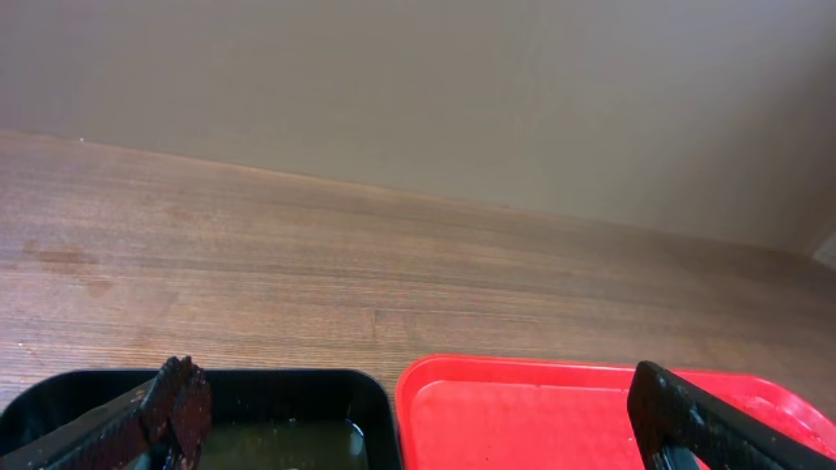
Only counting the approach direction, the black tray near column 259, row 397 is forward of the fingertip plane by 11 centimetres.
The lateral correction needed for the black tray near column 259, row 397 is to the left.
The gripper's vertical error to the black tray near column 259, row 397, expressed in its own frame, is 13 centimetres down.
